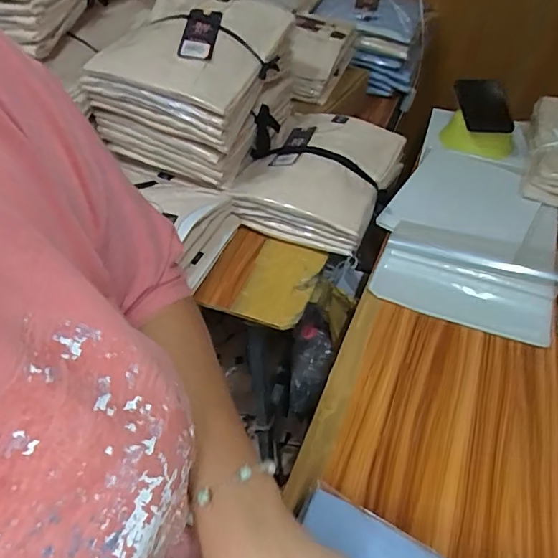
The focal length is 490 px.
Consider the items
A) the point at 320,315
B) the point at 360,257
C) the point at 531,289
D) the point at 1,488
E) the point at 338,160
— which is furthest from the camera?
the point at 360,257

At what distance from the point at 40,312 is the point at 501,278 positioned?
0.64 metres

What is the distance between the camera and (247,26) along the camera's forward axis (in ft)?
2.30

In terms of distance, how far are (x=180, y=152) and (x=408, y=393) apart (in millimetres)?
452

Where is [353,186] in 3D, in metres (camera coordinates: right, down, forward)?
(0.111, -0.137, 0.730)

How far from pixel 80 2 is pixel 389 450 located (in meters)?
0.70

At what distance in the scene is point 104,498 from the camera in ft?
0.65

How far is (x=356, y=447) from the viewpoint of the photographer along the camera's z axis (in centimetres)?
53.7

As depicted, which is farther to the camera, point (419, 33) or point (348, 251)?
point (419, 33)

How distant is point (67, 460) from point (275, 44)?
64.1 cm

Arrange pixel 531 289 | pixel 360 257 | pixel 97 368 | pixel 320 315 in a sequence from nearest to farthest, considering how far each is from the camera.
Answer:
pixel 97 368 < pixel 531 289 < pixel 320 315 < pixel 360 257

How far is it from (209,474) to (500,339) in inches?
18.70

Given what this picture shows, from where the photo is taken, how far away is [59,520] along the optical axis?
0.614ft

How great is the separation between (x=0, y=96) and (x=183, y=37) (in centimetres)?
55.1

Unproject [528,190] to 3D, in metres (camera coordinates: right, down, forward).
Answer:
(0.414, -0.147, 0.818)

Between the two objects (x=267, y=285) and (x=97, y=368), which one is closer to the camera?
(x=97, y=368)

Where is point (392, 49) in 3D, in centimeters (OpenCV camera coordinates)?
(23.3, -46.9, 101.1)

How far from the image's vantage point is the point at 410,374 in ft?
1.99

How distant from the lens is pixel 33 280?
186mm

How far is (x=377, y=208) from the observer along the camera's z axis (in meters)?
0.78

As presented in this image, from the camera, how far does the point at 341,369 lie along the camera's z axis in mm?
603

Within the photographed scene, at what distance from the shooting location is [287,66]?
79.7cm

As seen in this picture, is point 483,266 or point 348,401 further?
point 483,266
